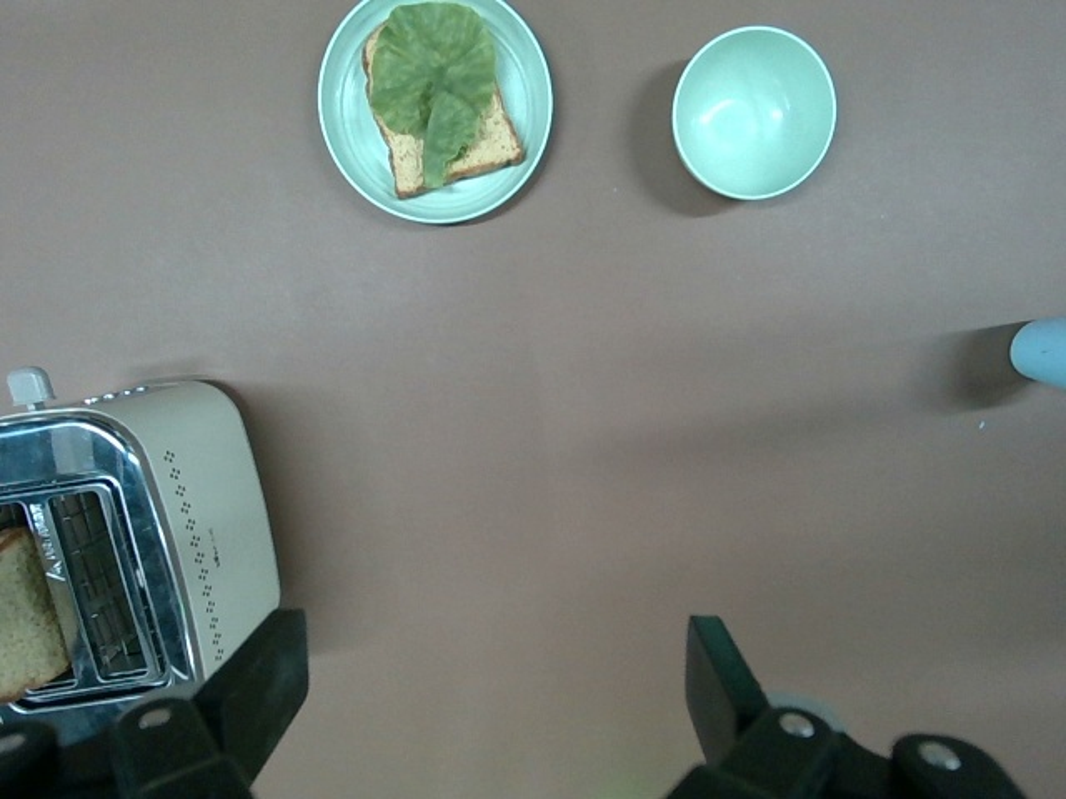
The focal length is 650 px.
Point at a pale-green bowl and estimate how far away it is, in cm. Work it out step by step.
Location: (753, 99)
Edges: (673, 113), (835, 113)
Size in pixels = 835 - 673 = 162 px
True size: about 13.2 cm
Distance from the camera = focal length * true size / size in pixels = 650 * 13.2 / 162 = 53.0 cm
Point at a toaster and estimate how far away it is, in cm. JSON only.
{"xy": [135, 490], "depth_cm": 43.6}
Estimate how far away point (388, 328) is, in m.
0.597
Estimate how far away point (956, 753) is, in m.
0.094
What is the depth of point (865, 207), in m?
0.589
